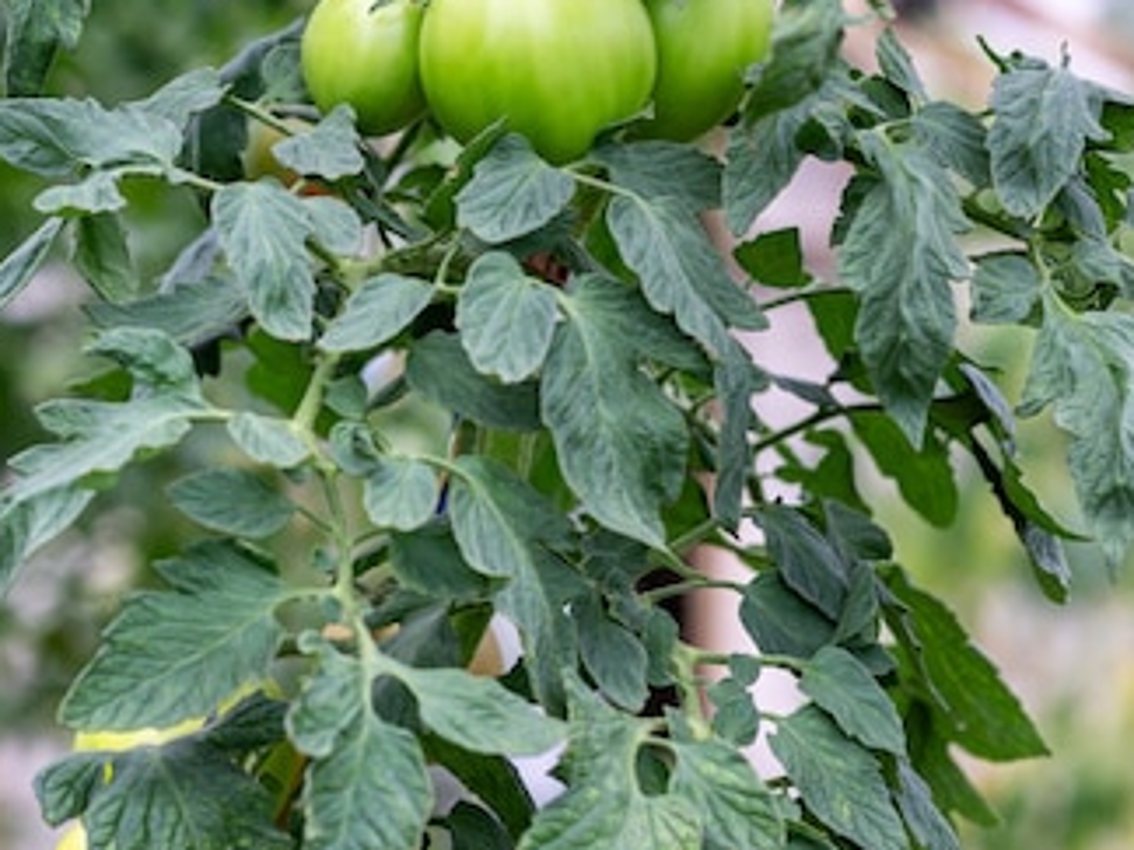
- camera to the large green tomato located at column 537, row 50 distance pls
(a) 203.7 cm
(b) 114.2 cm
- b
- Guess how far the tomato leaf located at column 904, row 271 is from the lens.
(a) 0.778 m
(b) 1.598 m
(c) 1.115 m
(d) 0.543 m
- c
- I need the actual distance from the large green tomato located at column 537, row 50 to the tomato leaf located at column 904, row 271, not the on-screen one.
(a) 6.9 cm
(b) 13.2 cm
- b
